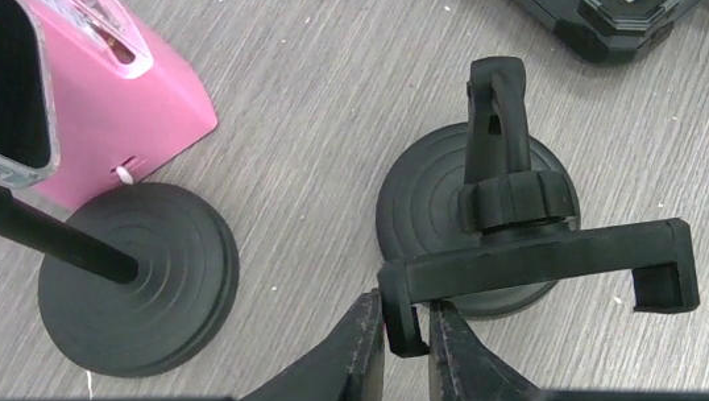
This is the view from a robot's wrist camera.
<question>What's the depth to the surface at (356, 25)?</question>
<answer>The surface at (356, 25) sits 0.381 meters from the camera.</answer>
<question>Identify whichever of the surface at (215, 69) and the surface at (498, 203) lies farther from the camera.</question>
<answer>In this photo, of the surface at (215, 69) and the surface at (498, 203), the more distant one is the surface at (215, 69).</answer>
<question>Is the surface at (431, 0) nearer the camera than the surface at (459, 392), or is it the reverse?</question>
<answer>In the comparison between the surface at (431, 0) and the surface at (459, 392), the closer to the camera is the surface at (459, 392).</answer>
<question>Looking at this photo, what's the depth of the surface at (198, 89)?</question>
<answer>The distance between the lens and the surface at (198, 89) is 0.368 meters.</answer>
<question>Give me the depth of the surface at (382, 306).</question>
<answer>From the lens, the surface at (382, 306) is about 0.135 meters away.</answer>
